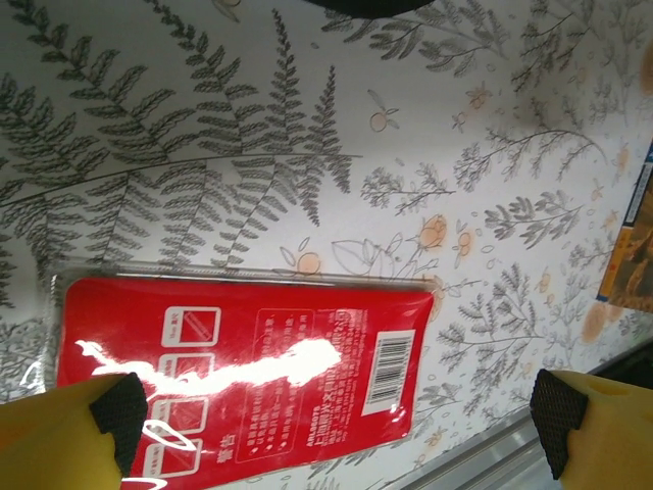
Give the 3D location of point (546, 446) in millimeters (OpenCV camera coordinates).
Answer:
(49, 45, 89)

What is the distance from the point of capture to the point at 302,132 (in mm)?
150

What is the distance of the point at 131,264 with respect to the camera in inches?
5.08

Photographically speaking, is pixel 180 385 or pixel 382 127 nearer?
pixel 180 385

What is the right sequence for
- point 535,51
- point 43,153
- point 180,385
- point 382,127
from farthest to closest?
1. point 535,51
2. point 382,127
3. point 180,385
4. point 43,153

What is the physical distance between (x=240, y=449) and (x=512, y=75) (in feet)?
0.72

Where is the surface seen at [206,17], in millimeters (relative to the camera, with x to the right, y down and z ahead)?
(-39, -71, 123)

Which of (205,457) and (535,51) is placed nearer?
(205,457)

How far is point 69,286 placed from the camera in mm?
118

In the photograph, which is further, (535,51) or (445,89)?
(535,51)

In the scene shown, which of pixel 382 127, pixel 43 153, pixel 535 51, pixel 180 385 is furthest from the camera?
pixel 535 51

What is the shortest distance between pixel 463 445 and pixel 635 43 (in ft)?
0.97

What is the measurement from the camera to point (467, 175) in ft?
0.68

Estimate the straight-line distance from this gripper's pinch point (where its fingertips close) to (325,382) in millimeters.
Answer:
83

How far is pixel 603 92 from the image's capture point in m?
0.26

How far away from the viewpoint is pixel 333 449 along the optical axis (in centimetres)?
18.2

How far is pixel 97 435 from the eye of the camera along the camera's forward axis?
77mm

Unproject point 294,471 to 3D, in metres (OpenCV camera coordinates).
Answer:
(-0.017, 0.109, 0.191)

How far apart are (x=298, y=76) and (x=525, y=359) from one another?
25.6 centimetres

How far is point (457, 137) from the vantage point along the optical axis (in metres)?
0.20

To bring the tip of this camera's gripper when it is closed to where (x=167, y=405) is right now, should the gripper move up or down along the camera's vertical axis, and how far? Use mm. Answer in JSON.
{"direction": "down", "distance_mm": 21}

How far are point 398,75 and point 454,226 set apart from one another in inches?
3.29

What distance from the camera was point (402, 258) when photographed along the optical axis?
0.641 ft

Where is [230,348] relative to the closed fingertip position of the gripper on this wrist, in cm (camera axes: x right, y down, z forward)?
(-3.8, 0.3, 5.2)

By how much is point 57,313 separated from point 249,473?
0.312 feet

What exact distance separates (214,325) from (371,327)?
74 mm

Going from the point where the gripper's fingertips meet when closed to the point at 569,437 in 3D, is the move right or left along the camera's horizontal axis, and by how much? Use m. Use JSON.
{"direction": "right", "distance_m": 0.047}
